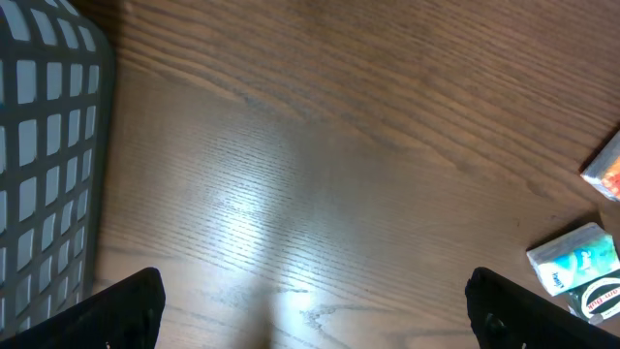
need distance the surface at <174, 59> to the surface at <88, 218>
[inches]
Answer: Roughly 6.6 inches.
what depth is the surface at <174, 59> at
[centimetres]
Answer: Depth: 27.5 centimetres.
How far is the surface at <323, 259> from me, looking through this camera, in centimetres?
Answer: Roughly 34.4 centimetres from the viewpoint.
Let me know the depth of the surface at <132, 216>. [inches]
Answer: Somewhere near 12.5 inches.
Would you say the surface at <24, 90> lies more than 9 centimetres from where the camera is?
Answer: Yes
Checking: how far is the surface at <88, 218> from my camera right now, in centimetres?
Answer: It's about 29.1 centimetres away.
